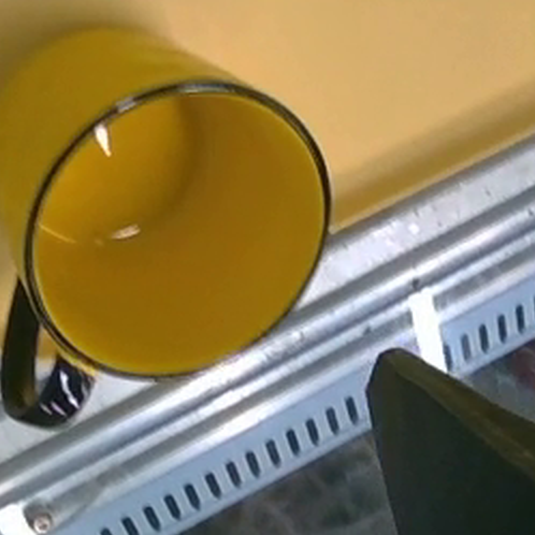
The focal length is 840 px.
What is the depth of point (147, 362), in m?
0.243
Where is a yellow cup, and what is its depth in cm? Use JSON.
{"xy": [166, 235], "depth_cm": 29.3}
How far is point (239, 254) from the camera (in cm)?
26.6
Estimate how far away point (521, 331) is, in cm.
42.4
